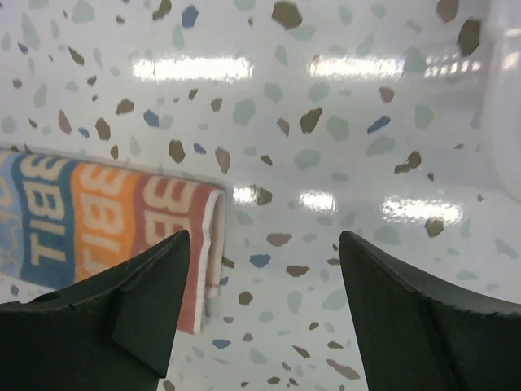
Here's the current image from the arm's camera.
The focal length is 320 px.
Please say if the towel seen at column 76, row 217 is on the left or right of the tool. I'm going with left.
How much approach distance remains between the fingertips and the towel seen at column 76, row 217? 8.7 cm in the pointing direction.
